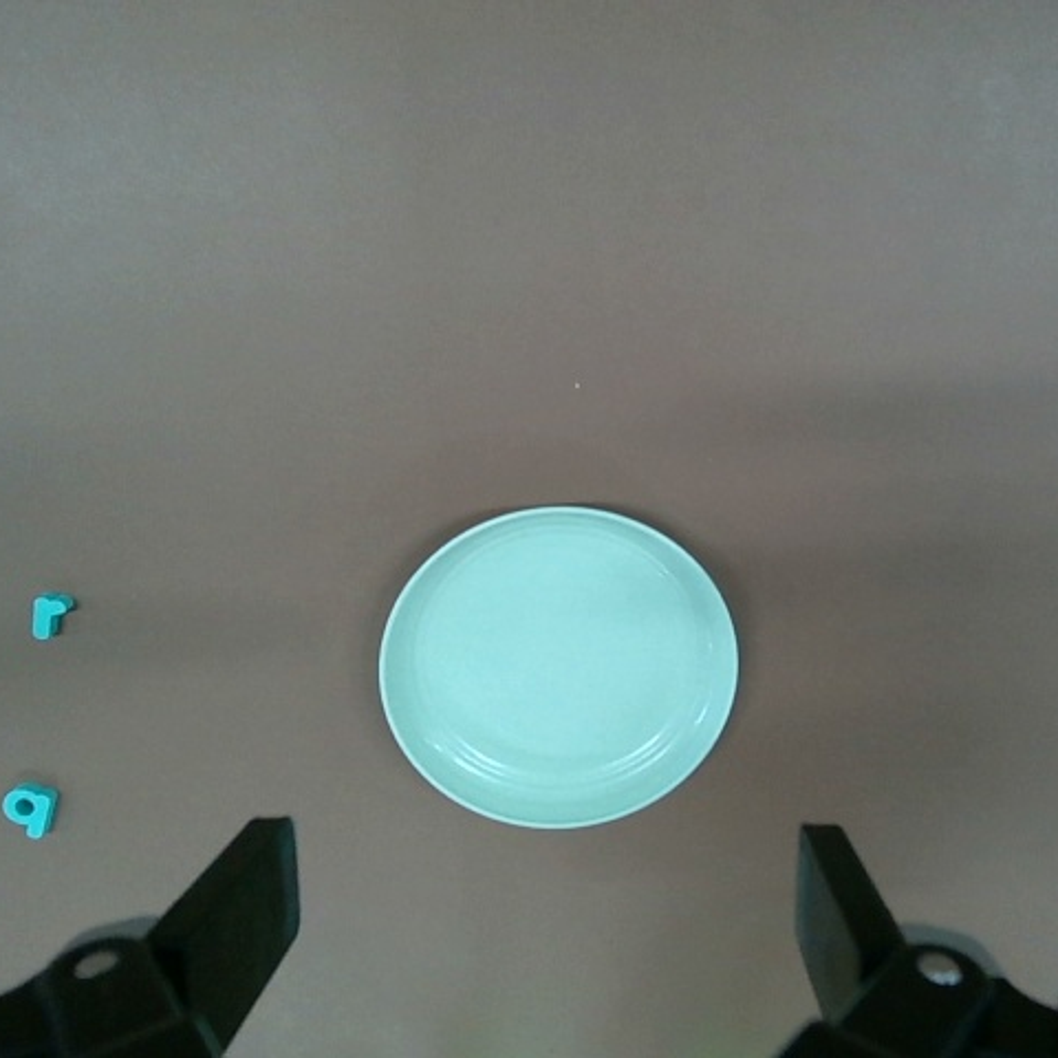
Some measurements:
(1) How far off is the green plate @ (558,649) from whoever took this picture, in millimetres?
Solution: 493 mm.
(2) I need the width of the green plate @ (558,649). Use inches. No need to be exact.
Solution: 8 in.
